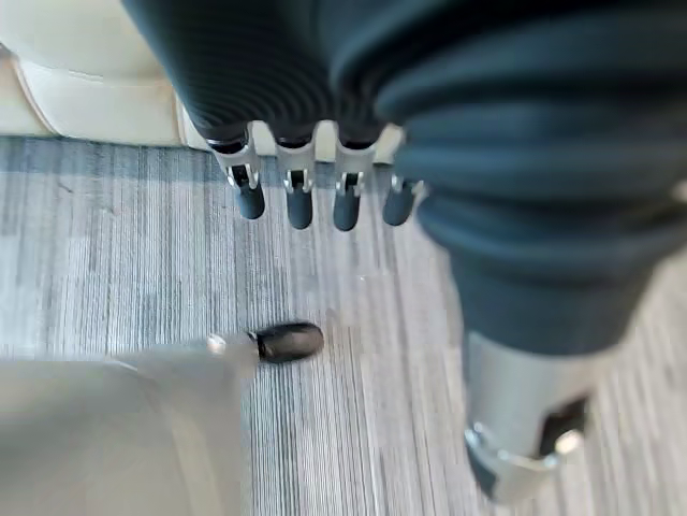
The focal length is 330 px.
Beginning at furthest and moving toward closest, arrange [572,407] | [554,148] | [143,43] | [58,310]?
1. [58,310]
2. [143,43]
3. [572,407]
4. [554,148]

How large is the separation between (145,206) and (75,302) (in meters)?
0.196

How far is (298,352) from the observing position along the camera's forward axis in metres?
0.599

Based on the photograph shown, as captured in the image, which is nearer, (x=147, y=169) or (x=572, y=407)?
(x=572, y=407)

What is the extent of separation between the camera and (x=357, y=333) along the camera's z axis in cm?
66.3

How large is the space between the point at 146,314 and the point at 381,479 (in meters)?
0.517

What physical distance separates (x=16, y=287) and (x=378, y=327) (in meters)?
0.615

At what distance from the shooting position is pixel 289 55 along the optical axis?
0.203 ft

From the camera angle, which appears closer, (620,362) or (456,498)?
(456,498)

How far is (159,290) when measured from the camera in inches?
23.30

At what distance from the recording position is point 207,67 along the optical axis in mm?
67

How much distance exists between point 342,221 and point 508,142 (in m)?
0.157

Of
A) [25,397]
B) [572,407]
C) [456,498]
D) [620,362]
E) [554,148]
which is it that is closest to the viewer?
[554,148]

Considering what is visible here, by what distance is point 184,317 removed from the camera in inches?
23.35

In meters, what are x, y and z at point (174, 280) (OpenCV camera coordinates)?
(-0.313, 0.003, 0.600)

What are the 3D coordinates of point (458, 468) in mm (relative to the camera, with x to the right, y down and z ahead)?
(216, 378, 675)

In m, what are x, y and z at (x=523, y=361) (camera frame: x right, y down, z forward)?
(0.033, 0.016, 0.064)

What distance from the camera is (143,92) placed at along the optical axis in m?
0.453

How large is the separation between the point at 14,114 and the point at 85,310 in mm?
305

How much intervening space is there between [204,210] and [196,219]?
23 mm

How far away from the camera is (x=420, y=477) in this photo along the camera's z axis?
649mm

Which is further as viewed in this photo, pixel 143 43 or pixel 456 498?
pixel 456 498

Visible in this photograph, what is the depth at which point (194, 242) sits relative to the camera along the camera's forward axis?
618 mm
